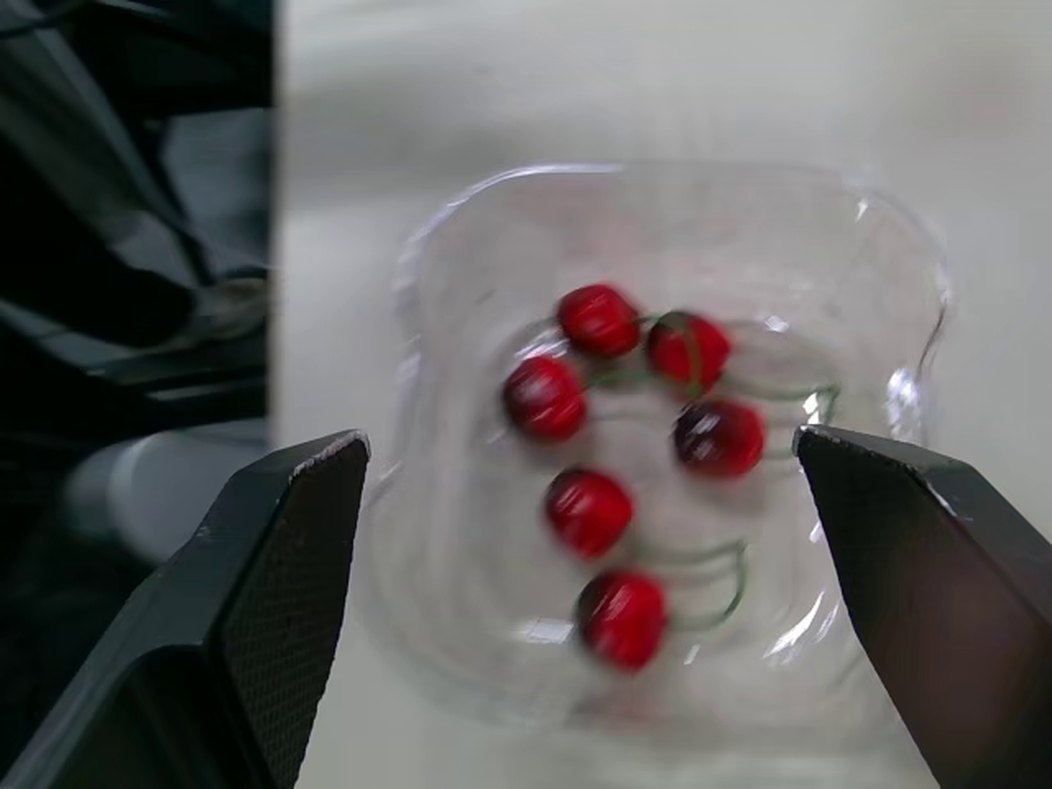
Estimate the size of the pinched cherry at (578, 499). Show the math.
Physical size ~ 2.9 cm
Endpoints: (556, 477), (618, 539)
Size in pixels = sqrt((618 - 556)**2 + (539 - 477)**2) = 88 px
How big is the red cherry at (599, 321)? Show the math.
Physical size ~ 3.0 cm
Endpoints: (570, 292), (628, 351)
Size in pixels = sqrt((628 - 570)**2 + (351 - 292)**2) = 83 px
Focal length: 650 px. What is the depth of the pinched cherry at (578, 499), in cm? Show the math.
Depth = focal length * physical size / size in pixels = 650 * 2.9 / 88 = 21.4 cm
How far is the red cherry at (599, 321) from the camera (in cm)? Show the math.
Depth = focal length * physical size / size in pixels = 650 * 3.0 / 83 = 23.5 cm
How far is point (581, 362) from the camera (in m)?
0.25
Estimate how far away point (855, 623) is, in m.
0.09
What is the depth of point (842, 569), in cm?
8.8
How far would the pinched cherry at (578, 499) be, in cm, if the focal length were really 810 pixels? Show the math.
Depth = focal length * physical size / size in pixels = 810 * 2.9 / 88 = 26.7 cm
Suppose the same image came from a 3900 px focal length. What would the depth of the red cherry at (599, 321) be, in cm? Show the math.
Depth = focal length * physical size / size in pixels = 3900 * 3.0 / 83 = 141.0 cm
